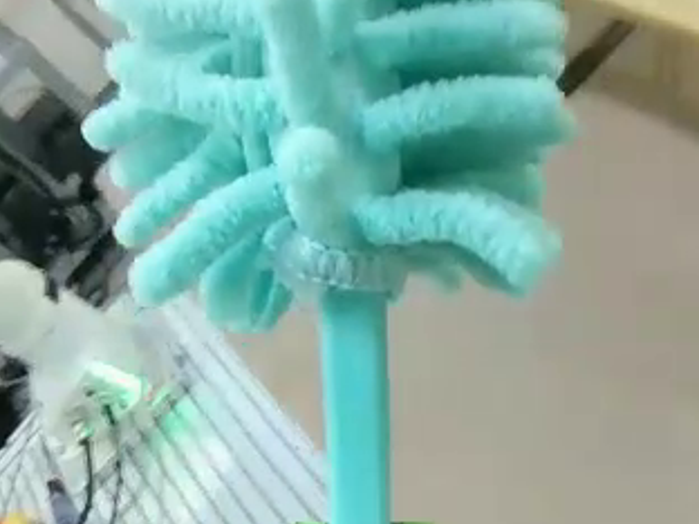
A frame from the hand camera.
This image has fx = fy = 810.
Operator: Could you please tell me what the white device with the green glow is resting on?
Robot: The white device with the green glow is on a pale, striped surface.
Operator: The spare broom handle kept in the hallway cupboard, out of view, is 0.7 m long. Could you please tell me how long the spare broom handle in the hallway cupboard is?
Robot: 0.7 m
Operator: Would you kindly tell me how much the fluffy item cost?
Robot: I'm sorry, but its price can't be told from the photo.
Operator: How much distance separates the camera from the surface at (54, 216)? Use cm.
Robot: 253.3cm.
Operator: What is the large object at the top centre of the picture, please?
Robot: A fluffy teal duster.
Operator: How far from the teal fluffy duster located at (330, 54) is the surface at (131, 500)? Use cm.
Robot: 98.9cm.
